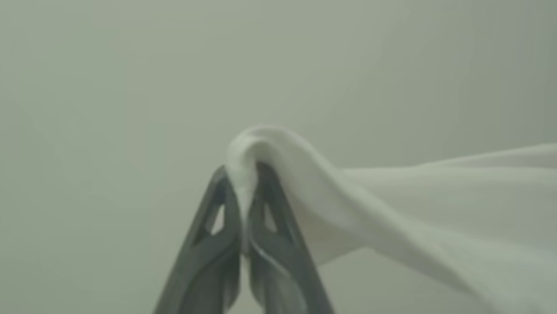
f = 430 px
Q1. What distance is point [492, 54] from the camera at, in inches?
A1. 21.6 in

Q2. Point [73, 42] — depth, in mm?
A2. 507 mm

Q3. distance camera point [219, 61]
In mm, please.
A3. 522 mm

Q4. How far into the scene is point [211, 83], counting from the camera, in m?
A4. 0.521 m

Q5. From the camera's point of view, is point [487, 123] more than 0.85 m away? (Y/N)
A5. N

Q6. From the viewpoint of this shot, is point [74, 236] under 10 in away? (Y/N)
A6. N

